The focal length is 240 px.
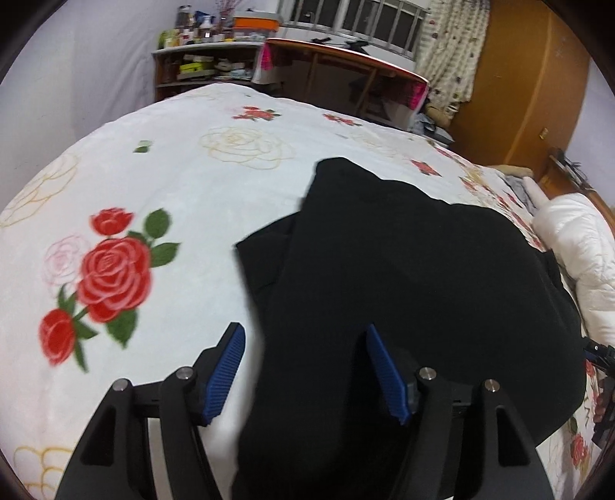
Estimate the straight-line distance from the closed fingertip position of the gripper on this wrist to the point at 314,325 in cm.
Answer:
0.7

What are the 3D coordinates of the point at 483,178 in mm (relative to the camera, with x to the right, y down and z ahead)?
(827, -392, 802)

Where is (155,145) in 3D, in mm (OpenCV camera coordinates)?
(-248, -196, 300)

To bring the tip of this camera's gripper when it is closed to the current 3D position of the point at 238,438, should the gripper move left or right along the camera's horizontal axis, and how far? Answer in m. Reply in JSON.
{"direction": "left", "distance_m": 0.042}

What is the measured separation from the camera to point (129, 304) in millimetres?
153

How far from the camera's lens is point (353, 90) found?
134.1cm

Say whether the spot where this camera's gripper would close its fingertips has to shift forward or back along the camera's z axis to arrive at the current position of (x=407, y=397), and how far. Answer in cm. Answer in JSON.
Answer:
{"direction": "back", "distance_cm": 6.9}

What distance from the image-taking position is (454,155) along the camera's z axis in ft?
2.975

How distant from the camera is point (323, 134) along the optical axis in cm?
54.5

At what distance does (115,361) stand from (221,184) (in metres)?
0.247

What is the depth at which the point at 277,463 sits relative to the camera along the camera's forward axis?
0.087 metres

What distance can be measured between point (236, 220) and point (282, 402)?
0.658ft

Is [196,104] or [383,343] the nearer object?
[383,343]

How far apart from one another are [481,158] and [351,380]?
1.659 m

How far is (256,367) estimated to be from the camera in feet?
0.514

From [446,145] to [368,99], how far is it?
0.611 meters

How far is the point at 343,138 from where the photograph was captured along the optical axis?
1.848ft

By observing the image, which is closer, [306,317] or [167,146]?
[306,317]

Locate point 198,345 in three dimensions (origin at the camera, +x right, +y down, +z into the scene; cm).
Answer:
(-7.8, 6.0, 15.5)

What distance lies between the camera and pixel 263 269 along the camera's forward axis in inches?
7.67

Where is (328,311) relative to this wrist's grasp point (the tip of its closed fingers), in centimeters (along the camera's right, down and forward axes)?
(1.5, -0.6, 1.0)

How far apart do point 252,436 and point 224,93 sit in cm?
89.9

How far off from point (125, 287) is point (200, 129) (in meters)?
0.380

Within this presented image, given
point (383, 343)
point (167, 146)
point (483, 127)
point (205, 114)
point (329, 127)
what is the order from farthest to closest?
1. point (483, 127)
2. point (329, 127)
3. point (205, 114)
4. point (167, 146)
5. point (383, 343)

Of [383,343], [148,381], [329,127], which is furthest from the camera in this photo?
[329,127]

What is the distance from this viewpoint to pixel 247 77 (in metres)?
1.050

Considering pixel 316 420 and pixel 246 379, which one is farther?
pixel 246 379
